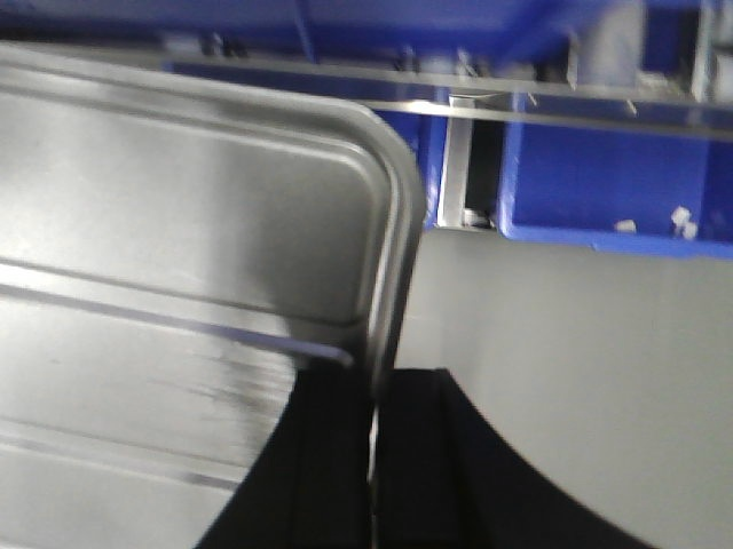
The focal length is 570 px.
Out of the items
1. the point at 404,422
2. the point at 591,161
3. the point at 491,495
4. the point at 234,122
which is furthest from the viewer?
the point at 591,161

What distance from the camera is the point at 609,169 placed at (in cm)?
85.8

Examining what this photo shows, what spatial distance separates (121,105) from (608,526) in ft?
0.377

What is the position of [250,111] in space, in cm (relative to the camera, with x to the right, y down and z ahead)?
(-2.4, -3.0, 11.7)

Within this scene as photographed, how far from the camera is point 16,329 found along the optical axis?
5.31 inches

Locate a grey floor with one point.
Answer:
(573,344)

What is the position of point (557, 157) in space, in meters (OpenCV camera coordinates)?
(0.285, -0.148, 0.844)

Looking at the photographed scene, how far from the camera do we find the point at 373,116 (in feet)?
0.364

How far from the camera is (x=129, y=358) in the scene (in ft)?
0.435

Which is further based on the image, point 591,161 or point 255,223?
point 591,161

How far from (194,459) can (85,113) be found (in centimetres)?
8.4

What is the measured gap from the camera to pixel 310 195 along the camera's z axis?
0.117 metres

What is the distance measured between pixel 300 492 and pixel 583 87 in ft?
0.917

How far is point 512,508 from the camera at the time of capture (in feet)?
0.230

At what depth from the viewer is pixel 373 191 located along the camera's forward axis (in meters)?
0.117

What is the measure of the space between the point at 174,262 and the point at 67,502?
2.98 inches

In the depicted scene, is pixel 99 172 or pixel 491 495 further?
pixel 99 172

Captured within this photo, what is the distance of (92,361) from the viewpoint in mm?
136

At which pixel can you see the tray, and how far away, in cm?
[173, 229], 12.0 cm
